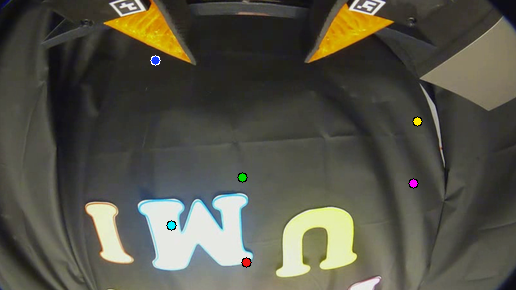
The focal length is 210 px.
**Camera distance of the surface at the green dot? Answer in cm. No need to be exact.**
Its depth is about 66 cm.

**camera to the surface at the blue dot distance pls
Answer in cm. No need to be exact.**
Looks like 67 cm.

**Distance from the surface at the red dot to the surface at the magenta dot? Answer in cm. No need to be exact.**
74 cm or so.

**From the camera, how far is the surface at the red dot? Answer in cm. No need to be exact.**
I'd say 63 cm.

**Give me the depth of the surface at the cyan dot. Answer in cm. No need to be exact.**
The depth is 60 cm.

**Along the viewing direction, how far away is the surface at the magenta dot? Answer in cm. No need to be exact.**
About 69 cm.

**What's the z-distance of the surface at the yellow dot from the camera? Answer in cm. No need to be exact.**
71 cm, roughly.

